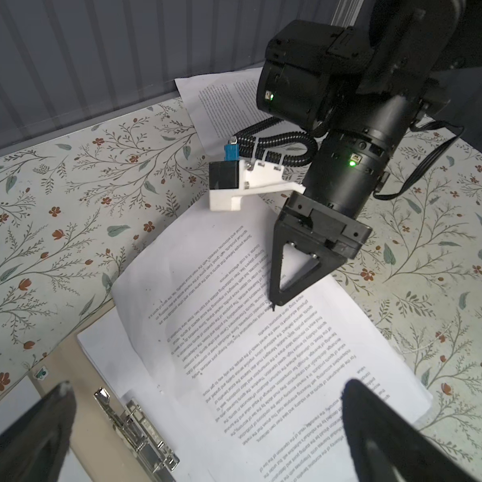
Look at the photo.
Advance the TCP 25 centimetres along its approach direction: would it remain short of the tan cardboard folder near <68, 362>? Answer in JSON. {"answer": false}
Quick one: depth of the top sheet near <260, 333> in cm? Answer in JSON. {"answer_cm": 28.5}
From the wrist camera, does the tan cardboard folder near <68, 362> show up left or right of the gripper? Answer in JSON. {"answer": "left"}
